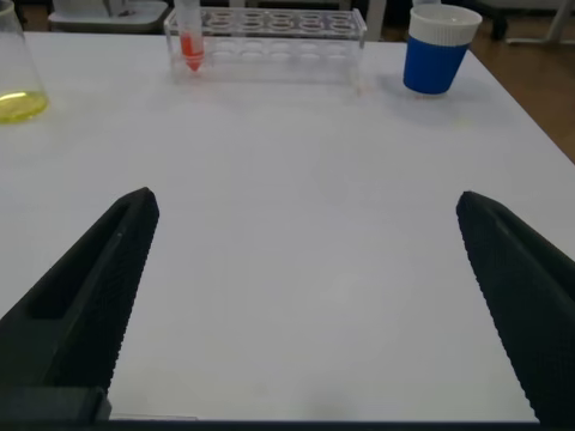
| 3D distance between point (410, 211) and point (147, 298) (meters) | 0.224 |
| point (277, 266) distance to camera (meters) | 0.290 |
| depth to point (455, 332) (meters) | 0.257 |
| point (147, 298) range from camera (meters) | 0.264 |
